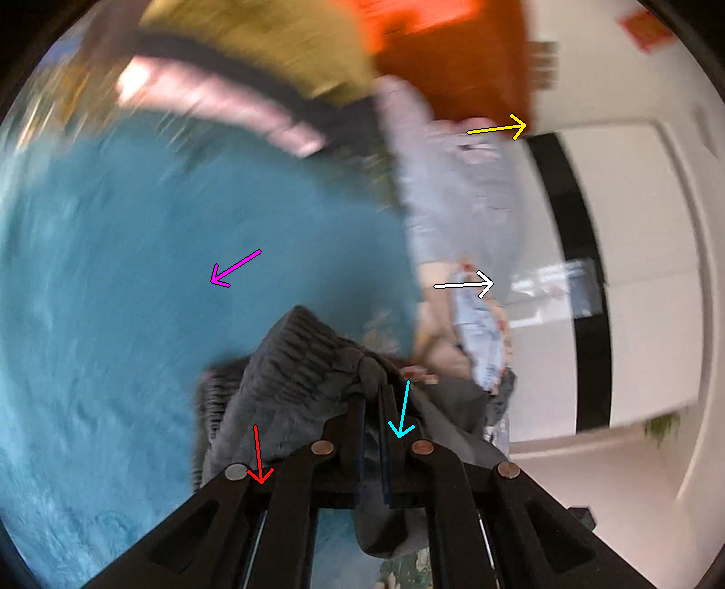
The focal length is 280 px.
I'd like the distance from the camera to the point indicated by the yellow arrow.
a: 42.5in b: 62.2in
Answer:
a
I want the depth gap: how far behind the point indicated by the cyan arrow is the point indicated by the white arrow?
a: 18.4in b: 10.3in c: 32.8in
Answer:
c
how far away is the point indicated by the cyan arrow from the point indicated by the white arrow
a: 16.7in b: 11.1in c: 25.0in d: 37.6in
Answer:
d
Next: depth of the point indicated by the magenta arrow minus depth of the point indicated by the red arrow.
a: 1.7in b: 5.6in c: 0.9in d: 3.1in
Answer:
b
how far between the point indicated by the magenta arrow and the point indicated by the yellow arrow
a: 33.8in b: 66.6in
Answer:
b
